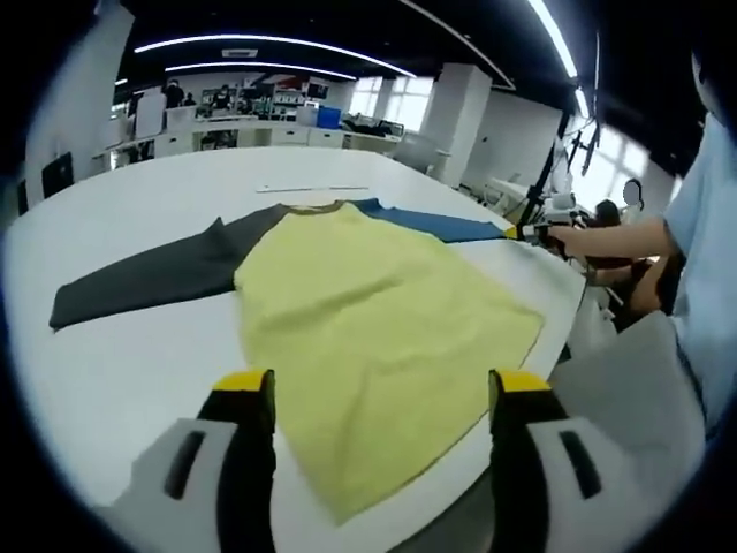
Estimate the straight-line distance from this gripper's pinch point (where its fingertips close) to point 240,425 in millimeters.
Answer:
79

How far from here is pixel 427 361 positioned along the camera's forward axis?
219mm

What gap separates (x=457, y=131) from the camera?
3.597 m

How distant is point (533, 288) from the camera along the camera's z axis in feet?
1.299

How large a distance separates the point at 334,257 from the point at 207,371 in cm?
21.0

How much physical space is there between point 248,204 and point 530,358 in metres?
0.520

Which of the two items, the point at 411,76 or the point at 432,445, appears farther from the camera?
the point at 411,76

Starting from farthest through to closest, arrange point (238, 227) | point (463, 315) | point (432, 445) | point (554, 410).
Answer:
point (238, 227)
point (463, 315)
point (432, 445)
point (554, 410)

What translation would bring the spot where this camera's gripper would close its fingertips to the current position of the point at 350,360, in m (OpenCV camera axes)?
(-0.023, 0.029, 0.077)

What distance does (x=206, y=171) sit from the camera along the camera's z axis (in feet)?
1.711

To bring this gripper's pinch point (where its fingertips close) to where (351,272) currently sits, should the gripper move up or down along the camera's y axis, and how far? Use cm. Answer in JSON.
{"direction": "up", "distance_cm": 4.7}

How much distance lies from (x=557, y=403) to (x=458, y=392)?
143 mm

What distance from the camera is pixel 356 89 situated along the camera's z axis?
5.937 metres

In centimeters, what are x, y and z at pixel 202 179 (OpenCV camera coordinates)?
(-45.9, -23.4, 47.0)

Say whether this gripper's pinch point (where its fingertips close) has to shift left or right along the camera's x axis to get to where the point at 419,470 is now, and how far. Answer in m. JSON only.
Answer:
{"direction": "right", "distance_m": 0.032}

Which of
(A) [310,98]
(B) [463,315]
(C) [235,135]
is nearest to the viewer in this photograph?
(B) [463,315]

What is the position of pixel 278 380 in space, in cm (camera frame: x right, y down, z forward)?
(-8.1, 8.9, 16.7)

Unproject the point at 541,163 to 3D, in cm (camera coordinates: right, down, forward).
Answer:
(305.0, -200.1, 346.5)

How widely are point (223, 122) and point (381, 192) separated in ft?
8.504

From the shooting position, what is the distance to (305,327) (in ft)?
0.701

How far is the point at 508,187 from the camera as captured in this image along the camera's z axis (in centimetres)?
194.7

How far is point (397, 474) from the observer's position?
0.412 feet

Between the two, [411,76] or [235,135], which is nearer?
[235,135]

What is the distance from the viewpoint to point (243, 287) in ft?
0.743

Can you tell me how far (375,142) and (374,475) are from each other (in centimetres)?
310.8

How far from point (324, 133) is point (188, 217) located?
226.5cm

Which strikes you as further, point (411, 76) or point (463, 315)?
point (411, 76)
